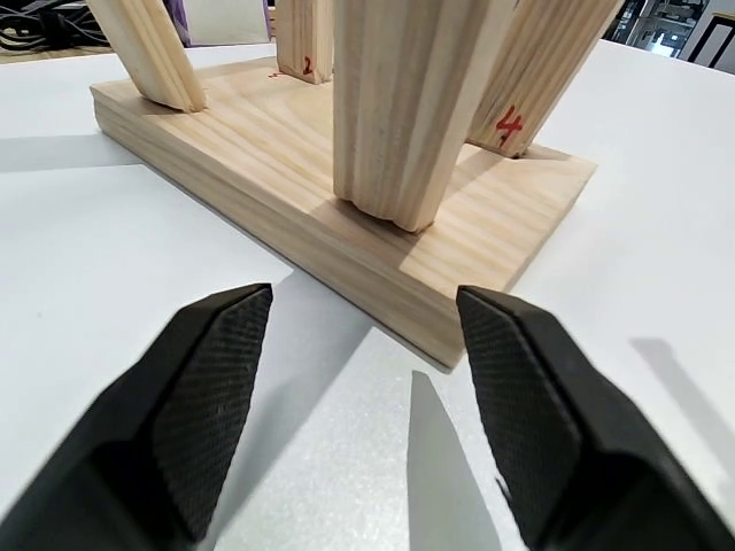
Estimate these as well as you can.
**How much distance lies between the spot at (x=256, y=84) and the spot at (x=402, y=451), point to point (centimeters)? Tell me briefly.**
It comes to 23.9 centimeters.

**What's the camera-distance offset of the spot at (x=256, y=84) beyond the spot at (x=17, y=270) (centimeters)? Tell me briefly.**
My estimate is 10.2 centimeters.

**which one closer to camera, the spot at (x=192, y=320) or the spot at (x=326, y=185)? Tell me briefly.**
The spot at (x=192, y=320), it seems.

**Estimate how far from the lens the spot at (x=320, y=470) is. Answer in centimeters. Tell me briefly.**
Roughly 9.2 centimeters.

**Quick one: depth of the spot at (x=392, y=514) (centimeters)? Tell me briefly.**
It's roughly 8.7 centimeters from the lens.

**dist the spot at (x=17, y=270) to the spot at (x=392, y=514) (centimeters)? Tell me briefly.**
15.6 centimeters

